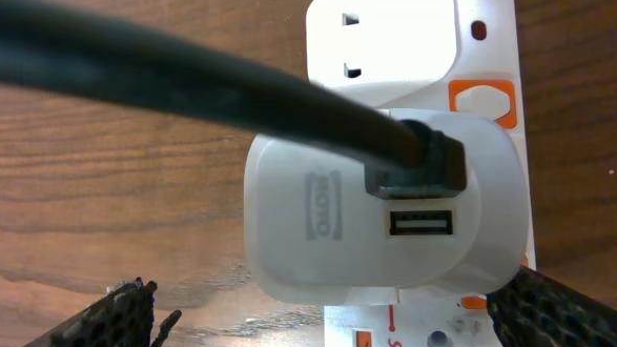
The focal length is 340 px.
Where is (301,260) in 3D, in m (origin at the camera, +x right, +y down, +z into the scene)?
(-0.002, 0.020, 0.079)

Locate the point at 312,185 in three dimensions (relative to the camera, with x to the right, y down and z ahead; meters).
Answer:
(0.001, 0.003, 0.080)

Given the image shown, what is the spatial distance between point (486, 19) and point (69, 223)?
20.5 centimetres

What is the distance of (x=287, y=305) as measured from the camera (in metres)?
0.140

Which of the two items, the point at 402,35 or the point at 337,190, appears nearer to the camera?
the point at 337,190

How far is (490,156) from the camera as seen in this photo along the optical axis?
75 mm

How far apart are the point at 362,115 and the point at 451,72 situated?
3.55 inches

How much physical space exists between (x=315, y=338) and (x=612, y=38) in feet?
0.505

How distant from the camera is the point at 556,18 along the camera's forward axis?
124 mm

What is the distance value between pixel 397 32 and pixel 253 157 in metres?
0.062

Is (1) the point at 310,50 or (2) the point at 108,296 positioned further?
(1) the point at 310,50

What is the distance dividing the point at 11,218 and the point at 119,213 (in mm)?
73

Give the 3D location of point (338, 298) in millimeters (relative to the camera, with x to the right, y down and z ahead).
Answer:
(7, 29, 80)

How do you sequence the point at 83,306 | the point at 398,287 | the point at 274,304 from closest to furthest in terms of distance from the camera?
the point at 398,287 → the point at 274,304 → the point at 83,306

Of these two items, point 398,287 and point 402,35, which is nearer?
point 398,287

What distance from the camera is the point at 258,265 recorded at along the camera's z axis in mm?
84

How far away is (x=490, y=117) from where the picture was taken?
0.106 meters

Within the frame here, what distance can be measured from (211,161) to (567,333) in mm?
135

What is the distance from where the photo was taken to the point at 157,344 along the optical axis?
153 mm

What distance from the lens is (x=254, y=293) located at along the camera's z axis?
0.474 feet

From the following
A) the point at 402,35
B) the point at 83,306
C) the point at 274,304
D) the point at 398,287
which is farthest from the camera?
the point at 83,306

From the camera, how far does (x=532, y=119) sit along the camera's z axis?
123 mm

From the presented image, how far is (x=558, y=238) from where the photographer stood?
118 millimetres
